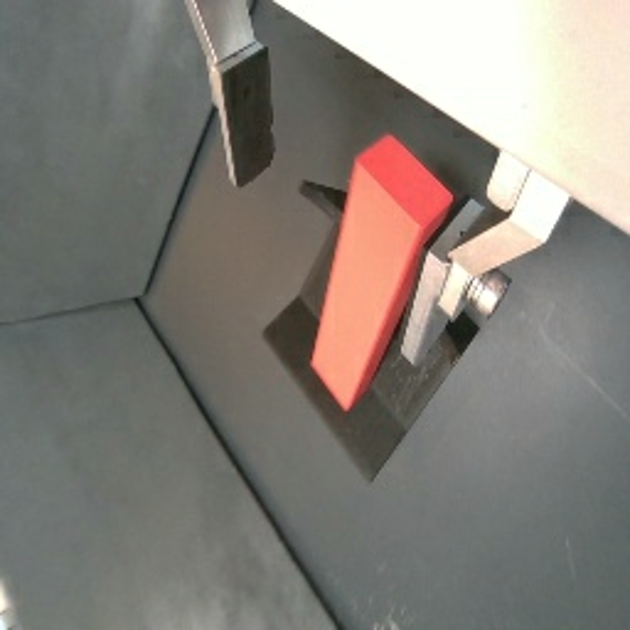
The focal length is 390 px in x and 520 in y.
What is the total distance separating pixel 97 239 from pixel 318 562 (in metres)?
0.33

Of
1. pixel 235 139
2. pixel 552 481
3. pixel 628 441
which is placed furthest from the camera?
pixel 552 481

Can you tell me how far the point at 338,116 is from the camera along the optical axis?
0.30m

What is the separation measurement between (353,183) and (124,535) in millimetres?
327

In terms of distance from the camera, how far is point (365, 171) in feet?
0.57

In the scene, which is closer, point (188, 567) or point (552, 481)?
point (552, 481)

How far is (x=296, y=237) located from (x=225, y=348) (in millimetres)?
117

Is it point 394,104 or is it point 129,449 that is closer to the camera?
point 394,104

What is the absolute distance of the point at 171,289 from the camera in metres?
0.41

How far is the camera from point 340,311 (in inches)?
9.31

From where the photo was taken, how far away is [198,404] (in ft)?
1.33

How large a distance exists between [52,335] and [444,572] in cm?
43.1

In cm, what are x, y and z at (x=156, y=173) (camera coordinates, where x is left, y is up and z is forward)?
(14.9, 10.4, 37.6)

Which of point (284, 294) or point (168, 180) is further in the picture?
point (168, 180)

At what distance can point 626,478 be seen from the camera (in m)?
0.23

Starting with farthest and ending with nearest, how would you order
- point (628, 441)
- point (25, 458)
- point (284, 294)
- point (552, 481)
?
point (25, 458)
point (284, 294)
point (552, 481)
point (628, 441)

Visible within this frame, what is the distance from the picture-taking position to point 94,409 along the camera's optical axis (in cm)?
39.6

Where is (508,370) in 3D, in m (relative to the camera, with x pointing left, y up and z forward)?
(-0.133, -0.028, 0.254)

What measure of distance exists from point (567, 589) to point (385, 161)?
23.9 centimetres

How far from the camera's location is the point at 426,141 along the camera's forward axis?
0.27 metres

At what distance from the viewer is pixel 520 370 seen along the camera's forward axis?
25.0 cm

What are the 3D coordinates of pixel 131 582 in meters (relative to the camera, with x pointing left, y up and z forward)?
(0.158, -0.180, 0.341)

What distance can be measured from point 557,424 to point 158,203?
0.37 meters
